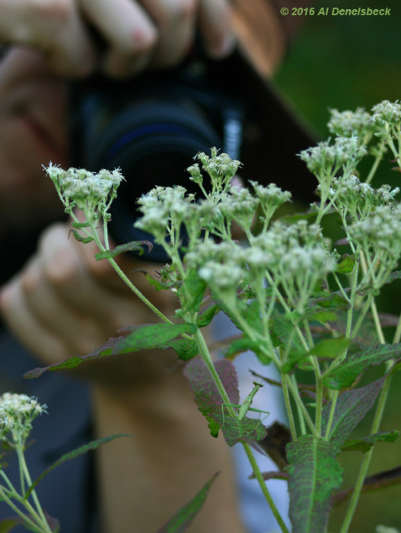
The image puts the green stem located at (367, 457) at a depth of 367 mm.
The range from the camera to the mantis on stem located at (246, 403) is 351 mm.
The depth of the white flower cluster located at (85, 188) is 348 mm.
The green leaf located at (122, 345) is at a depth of 317 mm.
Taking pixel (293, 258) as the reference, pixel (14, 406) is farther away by 91 mm.
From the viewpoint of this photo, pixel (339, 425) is 360 mm away.
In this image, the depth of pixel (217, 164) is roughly 367 mm.
